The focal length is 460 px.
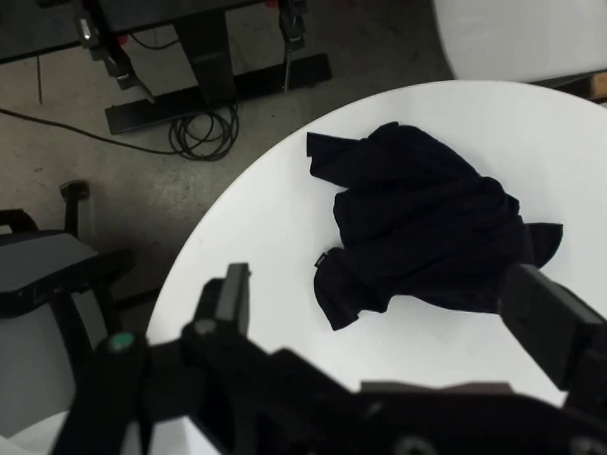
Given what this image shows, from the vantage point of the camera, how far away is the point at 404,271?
55.0cm

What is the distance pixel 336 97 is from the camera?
1.438 m

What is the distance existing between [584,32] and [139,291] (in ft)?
4.272

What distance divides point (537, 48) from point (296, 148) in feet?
2.043

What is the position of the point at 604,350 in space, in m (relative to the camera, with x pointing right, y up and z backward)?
(0.070, -0.028, -0.110)

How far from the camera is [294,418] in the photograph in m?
0.083

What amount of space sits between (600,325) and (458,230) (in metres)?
0.409

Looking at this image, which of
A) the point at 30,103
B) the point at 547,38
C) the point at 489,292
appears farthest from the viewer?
the point at 30,103

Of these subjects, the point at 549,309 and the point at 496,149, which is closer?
the point at 549,309

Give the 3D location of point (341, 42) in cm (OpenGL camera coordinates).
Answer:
(11.6, 56.7, -142.8)

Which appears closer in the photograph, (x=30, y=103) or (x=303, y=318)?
(x=303, y=318)

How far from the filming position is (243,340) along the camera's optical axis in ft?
0.367

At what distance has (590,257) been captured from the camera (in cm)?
64.1

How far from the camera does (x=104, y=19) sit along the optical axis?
0.481m

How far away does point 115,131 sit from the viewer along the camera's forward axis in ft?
4.434

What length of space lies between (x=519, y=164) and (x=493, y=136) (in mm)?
52

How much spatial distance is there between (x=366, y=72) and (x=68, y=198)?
96.4 cm

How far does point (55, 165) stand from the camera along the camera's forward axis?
1.385 metres

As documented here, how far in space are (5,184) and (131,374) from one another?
1.548 m

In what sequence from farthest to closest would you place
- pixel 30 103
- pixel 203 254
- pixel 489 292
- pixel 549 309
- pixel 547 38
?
pixel 30 103
pixel 547 38
pixel 203 254
pixel 489 292
pixel 549 309

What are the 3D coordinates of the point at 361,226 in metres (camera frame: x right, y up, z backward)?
(0.072, 0.001, -0.581)

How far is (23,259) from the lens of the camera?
27.14 inches

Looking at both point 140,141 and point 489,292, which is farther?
point 140,141
